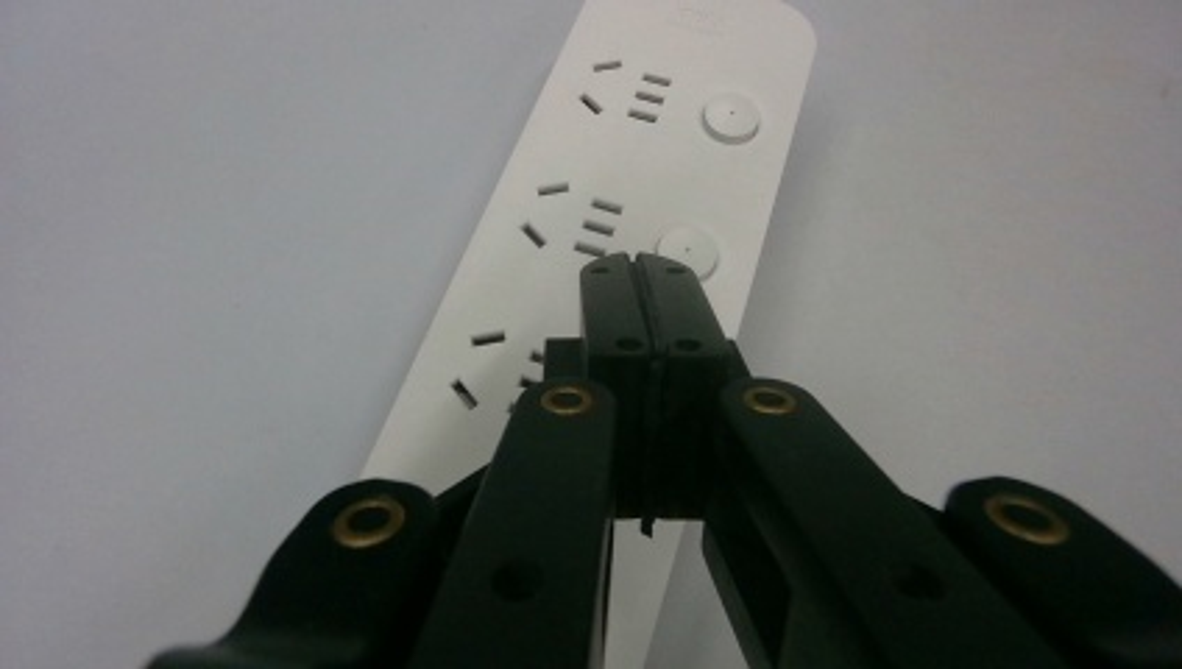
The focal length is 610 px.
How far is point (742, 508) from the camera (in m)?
0.073
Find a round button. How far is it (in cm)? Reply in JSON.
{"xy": [728, 112], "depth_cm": 15.8}
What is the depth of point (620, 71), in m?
0.166
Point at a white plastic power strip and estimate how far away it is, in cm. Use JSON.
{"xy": [645, 163], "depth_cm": 15.5}
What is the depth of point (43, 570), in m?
0.151
